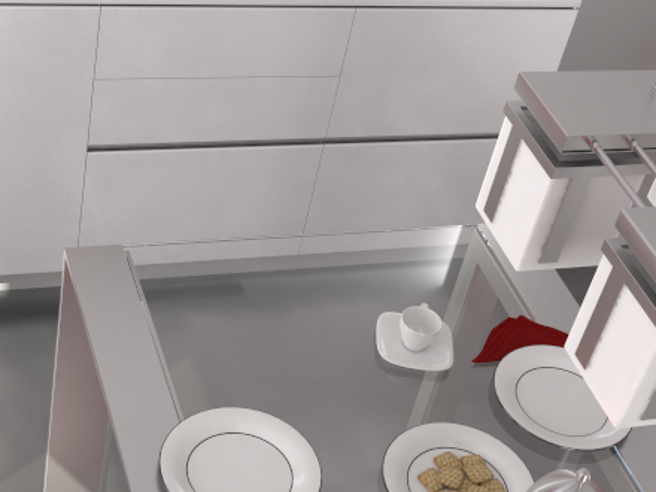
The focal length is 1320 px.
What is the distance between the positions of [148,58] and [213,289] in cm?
113

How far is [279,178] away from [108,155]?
1.50 ft

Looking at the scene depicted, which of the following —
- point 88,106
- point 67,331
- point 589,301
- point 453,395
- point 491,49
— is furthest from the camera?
point 491,49

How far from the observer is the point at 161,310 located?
6.40 ft

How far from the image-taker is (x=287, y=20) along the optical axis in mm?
3057

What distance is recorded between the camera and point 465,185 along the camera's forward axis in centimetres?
359

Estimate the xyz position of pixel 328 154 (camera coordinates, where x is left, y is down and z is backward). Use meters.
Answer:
(0.00, -0.23, -3.36)

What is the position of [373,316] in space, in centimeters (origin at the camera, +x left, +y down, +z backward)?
(-7, 11, -203)

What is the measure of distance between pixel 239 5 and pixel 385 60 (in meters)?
0.42

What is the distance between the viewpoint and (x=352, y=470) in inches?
70.1

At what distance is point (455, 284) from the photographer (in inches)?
84.1

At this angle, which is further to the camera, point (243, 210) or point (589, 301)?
point (243, 210)

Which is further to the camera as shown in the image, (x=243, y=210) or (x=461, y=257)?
(x=243, y=210)

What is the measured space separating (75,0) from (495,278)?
121 centimetres

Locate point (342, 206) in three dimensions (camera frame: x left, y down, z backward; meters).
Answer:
(-0.04, -0.10, -3.50)

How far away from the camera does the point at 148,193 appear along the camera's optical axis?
10.7 ft

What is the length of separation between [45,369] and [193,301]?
1322 millimetres

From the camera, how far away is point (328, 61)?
10.4 feet

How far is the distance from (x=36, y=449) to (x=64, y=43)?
91cm

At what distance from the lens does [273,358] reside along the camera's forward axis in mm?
1918

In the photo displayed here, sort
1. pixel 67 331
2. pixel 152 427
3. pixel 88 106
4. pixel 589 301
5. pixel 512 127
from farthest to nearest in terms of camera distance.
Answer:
pixel 88 106
pixel 67 331
pixel 152 427
pixel 512 127
pixel 589 301

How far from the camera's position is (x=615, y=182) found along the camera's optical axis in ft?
3.93

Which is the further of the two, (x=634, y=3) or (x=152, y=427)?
(x=634, y=3)
